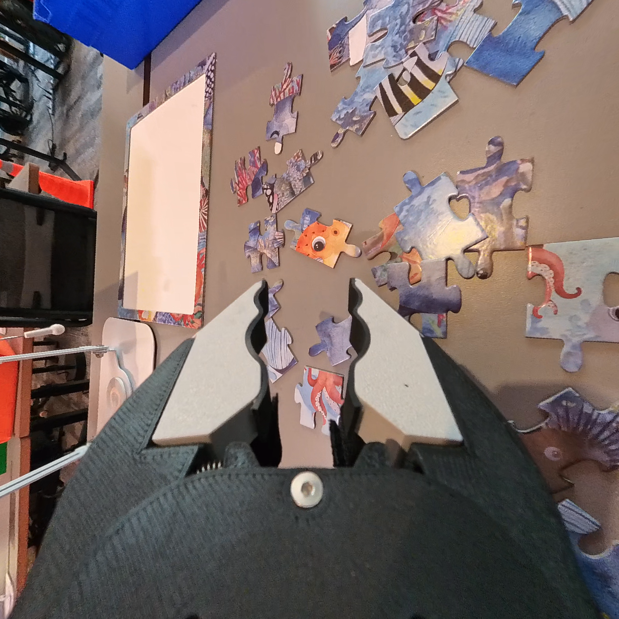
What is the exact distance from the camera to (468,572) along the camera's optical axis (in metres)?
0.040

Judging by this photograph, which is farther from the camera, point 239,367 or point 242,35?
point 242,35

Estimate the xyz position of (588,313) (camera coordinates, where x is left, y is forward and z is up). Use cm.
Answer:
(-12.9, 12.0, -0.2)

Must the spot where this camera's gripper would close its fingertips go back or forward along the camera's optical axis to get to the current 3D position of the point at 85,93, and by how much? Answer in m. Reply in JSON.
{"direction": "forward", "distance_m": 2.626}

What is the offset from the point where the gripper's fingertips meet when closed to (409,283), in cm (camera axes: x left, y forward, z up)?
(-6.3, 1.3, 0.1)

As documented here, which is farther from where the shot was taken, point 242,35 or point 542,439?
point 242,35

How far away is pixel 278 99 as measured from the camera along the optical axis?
229 mm

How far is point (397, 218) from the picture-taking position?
0.560 ft

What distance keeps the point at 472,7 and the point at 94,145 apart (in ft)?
11.940

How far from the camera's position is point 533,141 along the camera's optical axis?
0.133 meters

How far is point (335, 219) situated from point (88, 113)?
399.0cm

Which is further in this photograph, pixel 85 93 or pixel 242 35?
pixel 85 93

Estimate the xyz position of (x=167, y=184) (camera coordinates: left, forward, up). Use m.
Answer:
(0.180, 0.329, 0.159)

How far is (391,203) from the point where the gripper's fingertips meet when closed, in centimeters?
8.2

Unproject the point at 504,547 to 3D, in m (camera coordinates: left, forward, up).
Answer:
(-0.032, 0.042, -0.039)

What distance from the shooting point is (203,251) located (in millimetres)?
284

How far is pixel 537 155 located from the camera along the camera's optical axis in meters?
0.132

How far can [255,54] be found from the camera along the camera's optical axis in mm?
247

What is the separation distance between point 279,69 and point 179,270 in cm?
22.5

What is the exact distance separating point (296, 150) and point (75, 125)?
4279 mm

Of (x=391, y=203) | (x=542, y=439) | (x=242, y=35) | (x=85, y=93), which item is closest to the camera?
(x=542, y=439)

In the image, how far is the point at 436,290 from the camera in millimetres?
155

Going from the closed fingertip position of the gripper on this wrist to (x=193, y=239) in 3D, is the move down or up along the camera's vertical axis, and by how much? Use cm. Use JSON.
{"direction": "up", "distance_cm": 6.5}

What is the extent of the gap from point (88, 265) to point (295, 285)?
136.6 centimetres

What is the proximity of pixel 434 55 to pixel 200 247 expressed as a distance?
25.0 centimetres

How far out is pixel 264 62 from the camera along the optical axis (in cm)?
24.0

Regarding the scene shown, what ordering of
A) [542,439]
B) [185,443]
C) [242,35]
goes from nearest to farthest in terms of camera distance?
[185,443] < [542,439] < [242,35]
